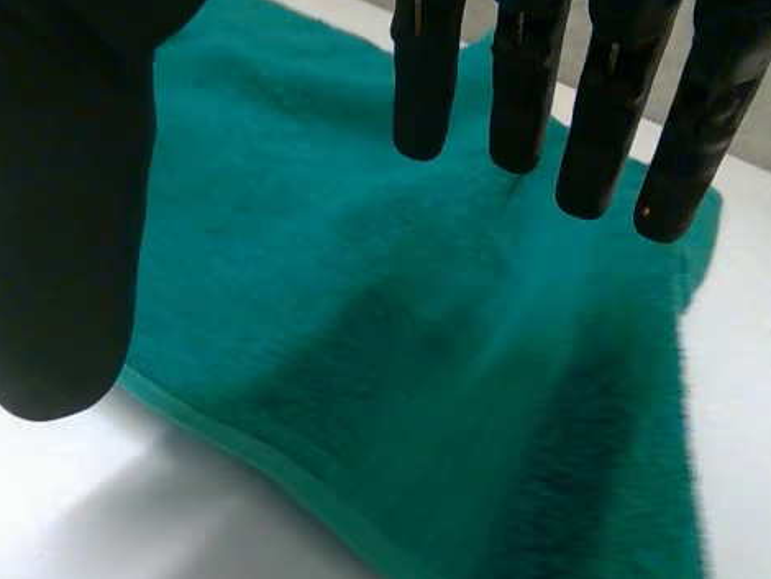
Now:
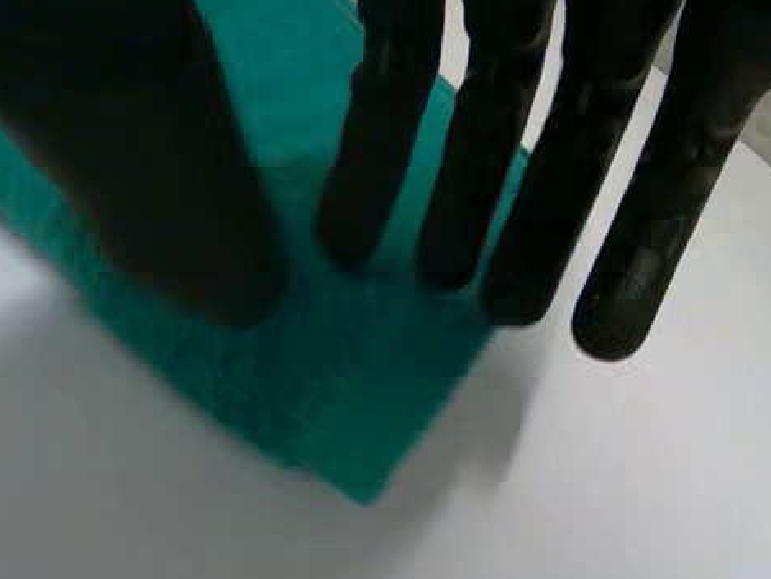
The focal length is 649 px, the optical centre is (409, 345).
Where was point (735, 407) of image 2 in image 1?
out of view
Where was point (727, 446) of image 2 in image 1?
out of view
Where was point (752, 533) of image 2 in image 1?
out of view
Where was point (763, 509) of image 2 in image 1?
out of view
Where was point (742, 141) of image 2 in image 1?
out of view
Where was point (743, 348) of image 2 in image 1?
out of view
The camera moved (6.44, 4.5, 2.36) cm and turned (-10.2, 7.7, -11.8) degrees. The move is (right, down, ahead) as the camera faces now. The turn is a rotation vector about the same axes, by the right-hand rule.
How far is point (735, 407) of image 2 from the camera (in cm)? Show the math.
In image 1: out of view, so can't triangulate
Depth by eye ~ 26.0 cm
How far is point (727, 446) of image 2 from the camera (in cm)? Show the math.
In image 1: out of view, so can't triangulate
Depth by eye ~ 24.0 cm
